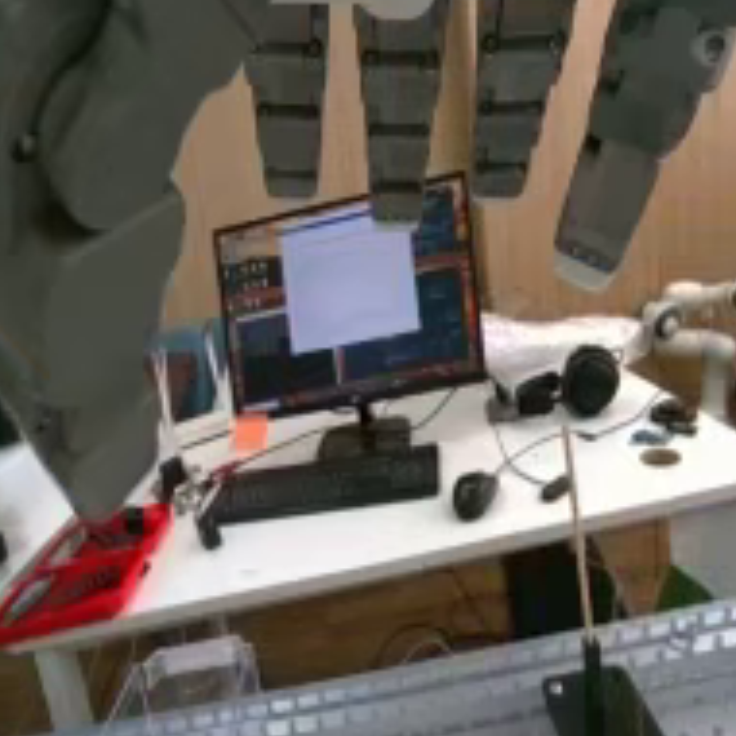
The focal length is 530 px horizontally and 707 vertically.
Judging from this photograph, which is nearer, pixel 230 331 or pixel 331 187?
pixel 230 331

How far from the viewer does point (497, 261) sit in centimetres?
258.3

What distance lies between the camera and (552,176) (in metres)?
2.525

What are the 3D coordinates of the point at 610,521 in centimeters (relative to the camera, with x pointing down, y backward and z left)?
(16.6, -75.8, -34.8)

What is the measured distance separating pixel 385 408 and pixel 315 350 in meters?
0.259

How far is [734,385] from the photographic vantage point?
2.609 meters

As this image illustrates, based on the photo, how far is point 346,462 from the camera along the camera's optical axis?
3.390ft

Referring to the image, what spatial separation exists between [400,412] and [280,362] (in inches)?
12.09

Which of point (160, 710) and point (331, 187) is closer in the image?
point (160, 710)

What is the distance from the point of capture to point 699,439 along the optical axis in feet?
2.893

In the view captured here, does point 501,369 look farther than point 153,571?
Yes

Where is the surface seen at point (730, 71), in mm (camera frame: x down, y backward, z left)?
(-1044, -2482, -1693)

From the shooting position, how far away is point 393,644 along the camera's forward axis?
170.6 centimetres

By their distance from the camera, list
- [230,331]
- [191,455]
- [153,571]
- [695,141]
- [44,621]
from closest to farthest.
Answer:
[44,621], [153,571], [230,331], [191,455], [695,141]

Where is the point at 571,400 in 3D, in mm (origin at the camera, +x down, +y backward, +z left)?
(49, -1044, -400)

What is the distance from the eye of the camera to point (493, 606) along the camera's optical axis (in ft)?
5.777

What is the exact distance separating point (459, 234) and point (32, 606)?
874 mm

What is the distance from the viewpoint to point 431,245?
3.493 feet

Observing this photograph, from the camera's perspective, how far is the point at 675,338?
2403 millimetres

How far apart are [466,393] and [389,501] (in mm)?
460

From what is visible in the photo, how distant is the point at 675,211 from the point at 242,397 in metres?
2.353

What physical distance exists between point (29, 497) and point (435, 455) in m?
0.799

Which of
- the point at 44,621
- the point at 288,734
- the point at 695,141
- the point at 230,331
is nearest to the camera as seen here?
the point at 288,734
